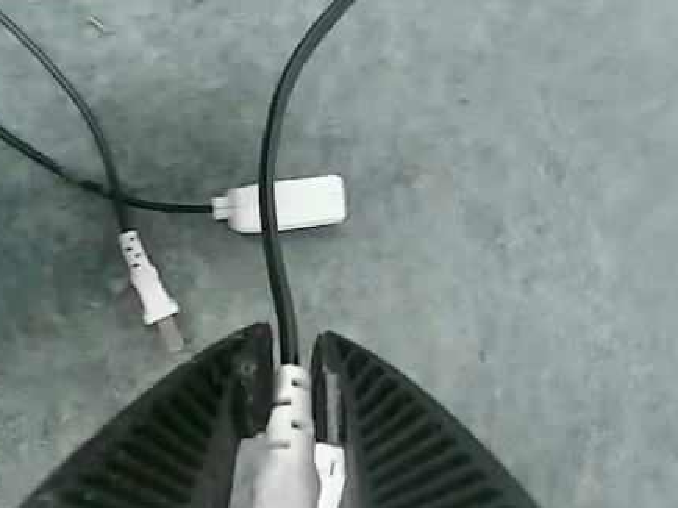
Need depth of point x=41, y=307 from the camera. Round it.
Depth: 29 centimeters.
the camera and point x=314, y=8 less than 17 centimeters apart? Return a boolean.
false
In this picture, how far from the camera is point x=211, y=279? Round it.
31 centimeters, roughly.
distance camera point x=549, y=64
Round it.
Around 38 centimeters.
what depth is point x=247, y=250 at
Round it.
Its depth is about 32 centimeters.
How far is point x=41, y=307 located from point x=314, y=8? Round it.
I'd say 18 centimeters.
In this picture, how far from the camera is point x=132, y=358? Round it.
Maybe 30 centimeters.
